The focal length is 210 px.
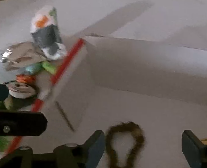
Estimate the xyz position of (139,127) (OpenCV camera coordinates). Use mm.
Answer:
(52, 65, 309)

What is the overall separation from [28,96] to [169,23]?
1.155 ft

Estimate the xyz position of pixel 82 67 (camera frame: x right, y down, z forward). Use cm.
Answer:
(-3.4, -2.6, 33.1)

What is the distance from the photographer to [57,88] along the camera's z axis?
0.930 ft

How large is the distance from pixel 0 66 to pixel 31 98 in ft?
0.583

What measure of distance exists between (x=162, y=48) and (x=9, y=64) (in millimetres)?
345

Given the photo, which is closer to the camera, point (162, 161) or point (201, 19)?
point (162, 161)

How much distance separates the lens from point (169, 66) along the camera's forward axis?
28.7 centimetres

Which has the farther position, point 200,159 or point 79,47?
point 79,47

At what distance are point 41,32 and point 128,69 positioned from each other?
0.670 ft

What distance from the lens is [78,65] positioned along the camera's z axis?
0.322 meters

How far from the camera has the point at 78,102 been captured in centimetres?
33.1

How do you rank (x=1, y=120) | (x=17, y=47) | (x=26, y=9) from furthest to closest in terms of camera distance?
(x=26, y=9), (x=17, y=47), (x=1, y=120)

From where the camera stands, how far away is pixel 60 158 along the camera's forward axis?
0.084 m

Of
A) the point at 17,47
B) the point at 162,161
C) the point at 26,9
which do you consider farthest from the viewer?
the point at 26,9

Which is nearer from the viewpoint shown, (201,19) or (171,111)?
(171,111)

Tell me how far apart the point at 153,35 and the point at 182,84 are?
19.1 cm

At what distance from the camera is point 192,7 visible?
19.96 inches

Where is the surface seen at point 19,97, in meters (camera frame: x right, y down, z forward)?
(-0.160, 0.024, 0.378)

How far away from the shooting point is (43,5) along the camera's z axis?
0.672 metres

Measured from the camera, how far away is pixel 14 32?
0.593m

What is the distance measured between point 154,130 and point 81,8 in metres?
0.444

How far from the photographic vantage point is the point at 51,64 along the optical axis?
17.31 inches
